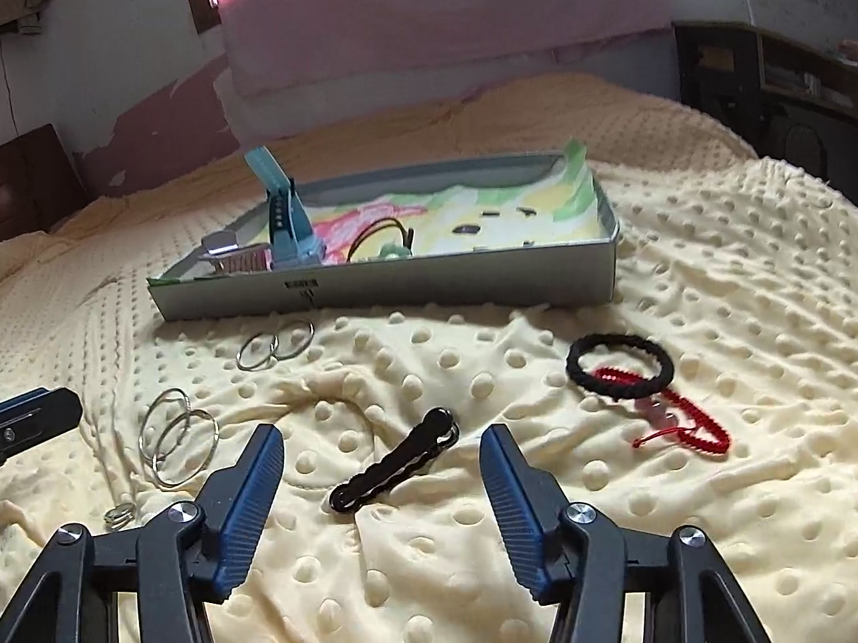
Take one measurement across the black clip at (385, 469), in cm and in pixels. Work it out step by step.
Physical span ≈ 5.7 cm
Edges: (333, 509), (454, 418)
Span in pixels = √((454 − 333)² + (509 − 418)²) = 151 px
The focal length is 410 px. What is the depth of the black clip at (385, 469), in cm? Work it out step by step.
Depth = focal length × physical span ÷ span in pixels = 410 × 5.7 ÷ 151 = 15.5 cm
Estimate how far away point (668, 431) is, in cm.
11.4
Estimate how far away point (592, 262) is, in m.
0.182
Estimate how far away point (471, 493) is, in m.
0.135
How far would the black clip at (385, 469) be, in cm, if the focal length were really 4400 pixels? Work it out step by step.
Depth = focal length × physical span ÷ span in pixels = 4400 × 5.7 ÷ 151 = 166.1 cm
